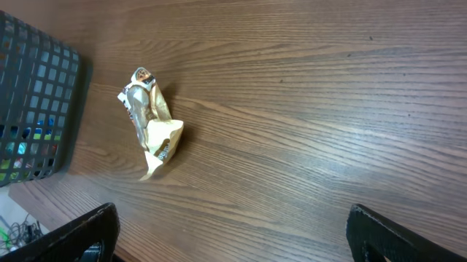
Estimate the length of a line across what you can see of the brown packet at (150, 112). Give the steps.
Real size ≈ 17.5 cm
Endpoints: (139, 68), (164, 163)
Size in pixels = sqrt((164 - 139)^2 + (163 - 68)^2) = 98 px
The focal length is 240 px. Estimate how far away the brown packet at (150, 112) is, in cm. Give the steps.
Distance = focal length * real size / size in pixels = 240 * 17.5 / 98 = 42.9 cm
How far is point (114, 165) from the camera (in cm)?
56.0
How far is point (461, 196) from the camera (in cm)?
27.0
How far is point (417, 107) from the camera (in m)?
0.300
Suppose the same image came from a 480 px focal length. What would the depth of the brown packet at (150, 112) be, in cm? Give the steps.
Distance = focal length * real size / size in pixels = 480 * 17.5 / 98 = 85.7 cm
